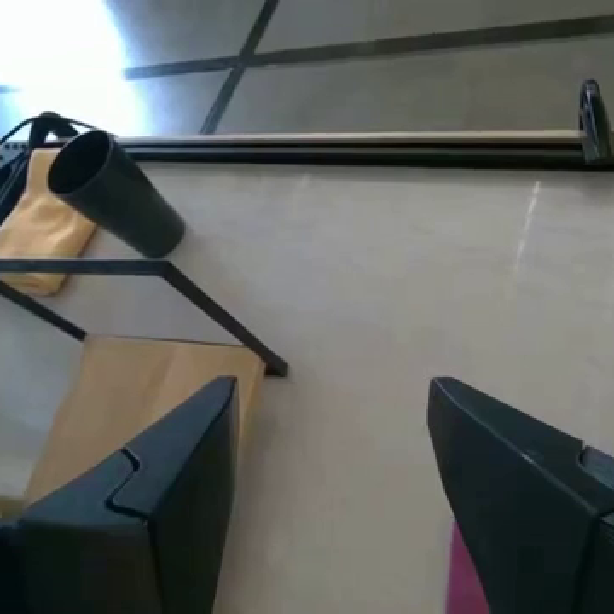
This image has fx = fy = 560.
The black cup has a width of 0.06 metres.
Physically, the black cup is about 0.14 metres in length.
